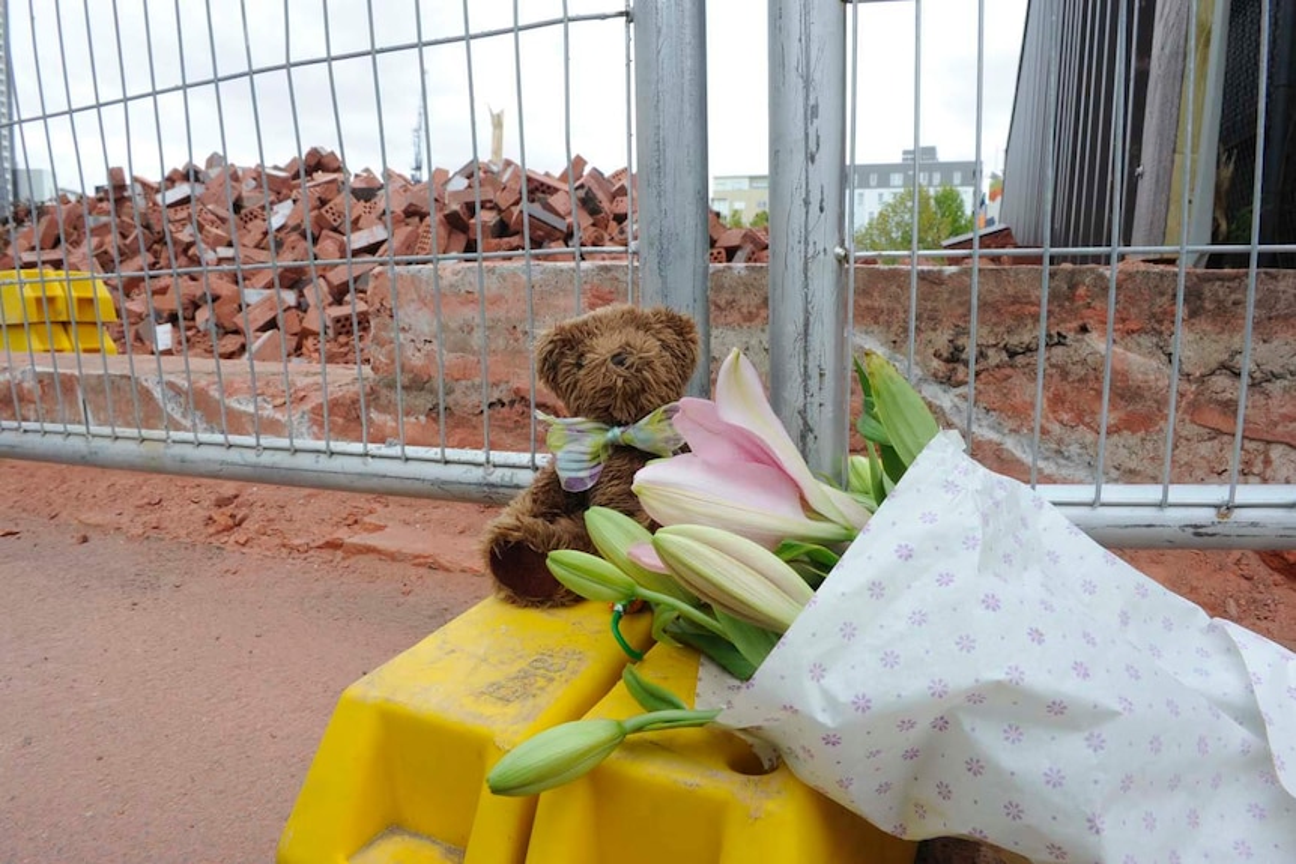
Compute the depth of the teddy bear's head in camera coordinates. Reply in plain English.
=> The camera is separated from the teddy bear's head by 885 millimetres.
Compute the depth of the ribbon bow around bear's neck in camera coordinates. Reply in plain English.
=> The camera is separated from the ribbon bow around bear's neck by 898 millimetres.
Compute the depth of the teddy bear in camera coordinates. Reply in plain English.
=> The camera is separated from the teddy bear by 899 millimetres.
